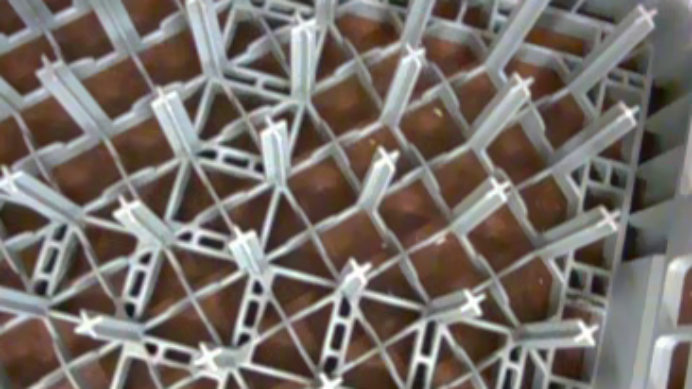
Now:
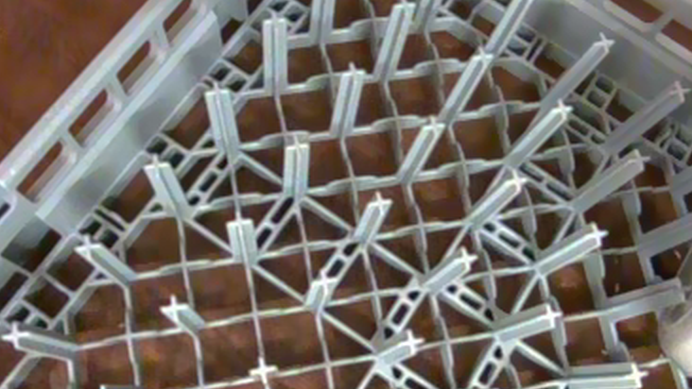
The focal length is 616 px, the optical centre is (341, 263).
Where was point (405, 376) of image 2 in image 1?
[162, 349]
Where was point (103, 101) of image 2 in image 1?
out of view
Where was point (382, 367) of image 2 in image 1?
[133, 348]
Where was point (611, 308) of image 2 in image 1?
[361, 198]
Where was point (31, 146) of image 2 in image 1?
out of view
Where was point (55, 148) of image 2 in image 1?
out of view
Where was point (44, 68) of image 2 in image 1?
out of view
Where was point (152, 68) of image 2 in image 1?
out of view
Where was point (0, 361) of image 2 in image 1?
out of view
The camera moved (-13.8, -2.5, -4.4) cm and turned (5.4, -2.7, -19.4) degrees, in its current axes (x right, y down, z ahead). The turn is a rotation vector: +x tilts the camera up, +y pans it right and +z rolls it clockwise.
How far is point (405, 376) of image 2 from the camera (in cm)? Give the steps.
In image 1: (162, 349)
Lens distortion: small
With the camera's turn undone = (162, 349) rotated by (-5.4, 2.7, 19.4) degrees = (162, 346)
Parallax in x = 162 - 405 = -243 px
Pixels from centre = 162 - 341 = -179 px
Depth = (focal length × move right - pixels from centre × move ahead) / parallax = (616 × (-13.8) - (-179) × (-4.4)) / (-243) = (-8500.8 - 787.6) / (-243) = -9288.4 / (-243) = 38.2 cm
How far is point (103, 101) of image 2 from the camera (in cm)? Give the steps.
In image 1: out of view, so can't triangulate
Depth by eye ≈ 36.1 cm
